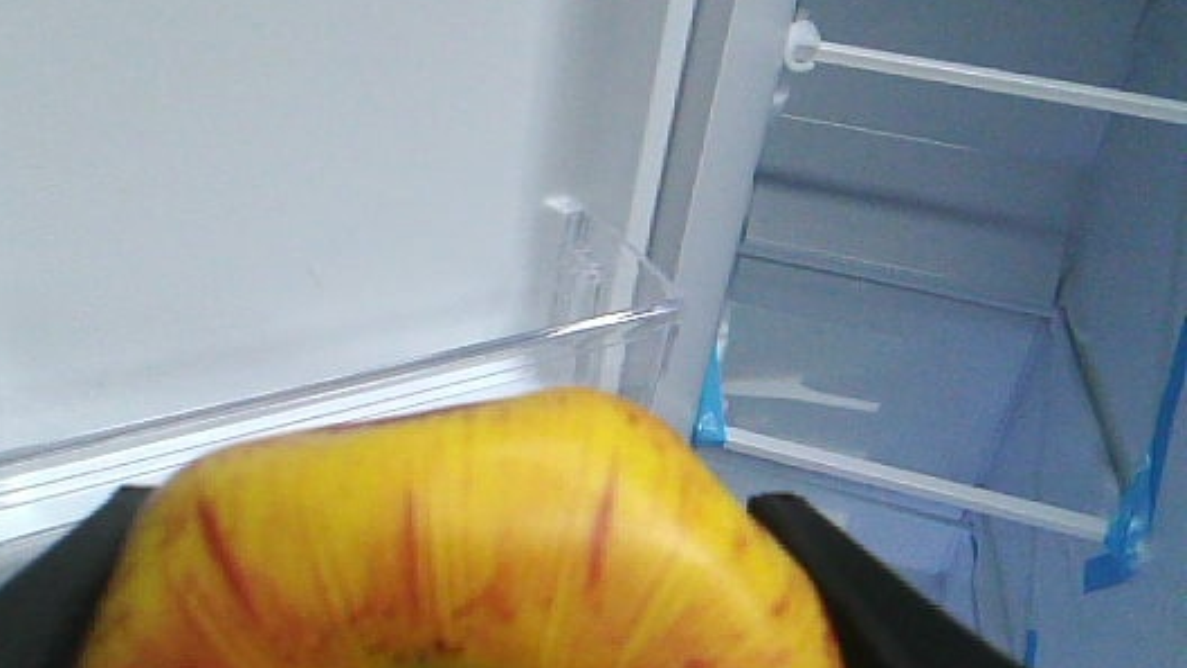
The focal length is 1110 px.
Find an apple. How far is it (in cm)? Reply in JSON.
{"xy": [491, 633], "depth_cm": 8.4}
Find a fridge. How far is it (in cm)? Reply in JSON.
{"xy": [205, 120], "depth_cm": 38.0}
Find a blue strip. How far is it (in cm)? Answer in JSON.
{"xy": [1113, 565], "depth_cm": 81.5}
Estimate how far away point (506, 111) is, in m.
0.447
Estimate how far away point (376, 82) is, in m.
0.410
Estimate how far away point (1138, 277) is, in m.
0.909
